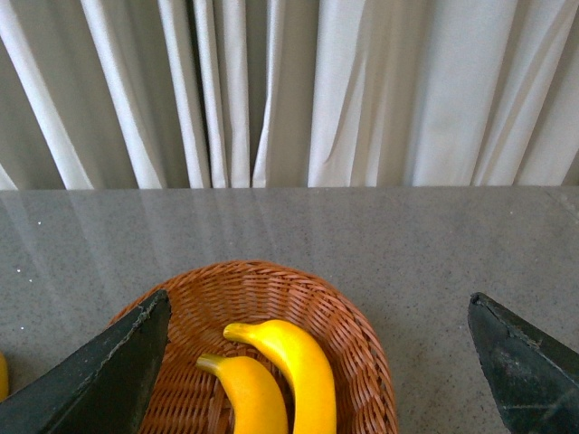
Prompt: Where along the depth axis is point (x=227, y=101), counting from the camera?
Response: roughly 0.571 m

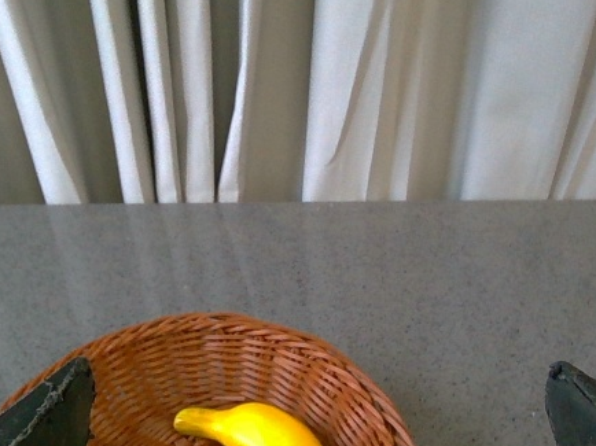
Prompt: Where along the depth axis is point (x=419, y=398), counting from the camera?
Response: roughly 0.397 m

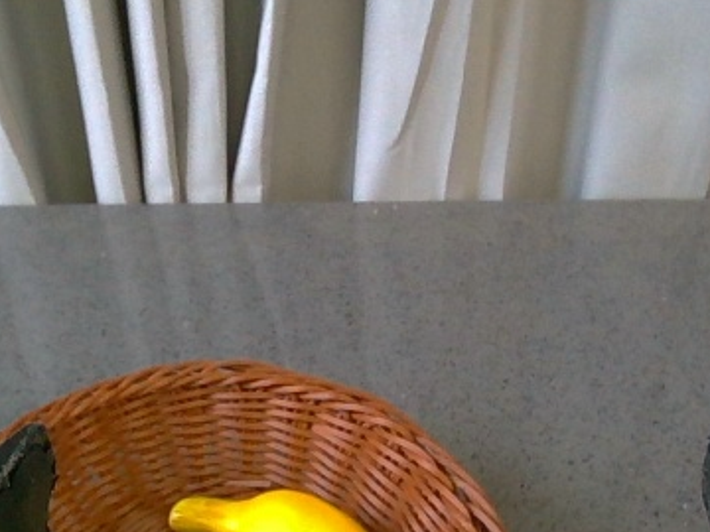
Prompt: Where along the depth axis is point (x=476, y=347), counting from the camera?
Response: roughly 0.495 m

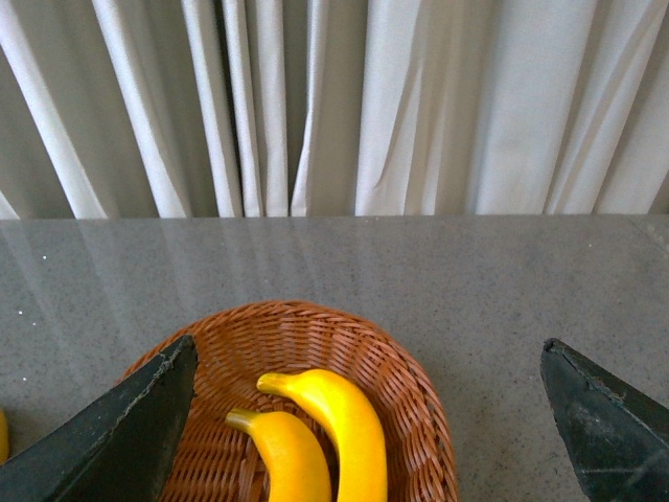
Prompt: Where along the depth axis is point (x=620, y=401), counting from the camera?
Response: roughly 0.076 m

